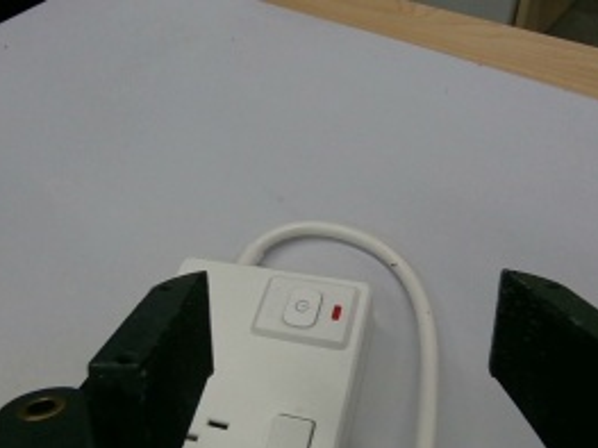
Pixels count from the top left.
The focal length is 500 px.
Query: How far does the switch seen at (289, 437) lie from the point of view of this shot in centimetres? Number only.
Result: 16.6
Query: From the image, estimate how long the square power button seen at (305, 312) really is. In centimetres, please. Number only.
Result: 3.7
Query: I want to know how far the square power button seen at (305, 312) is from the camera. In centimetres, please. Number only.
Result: 19.4
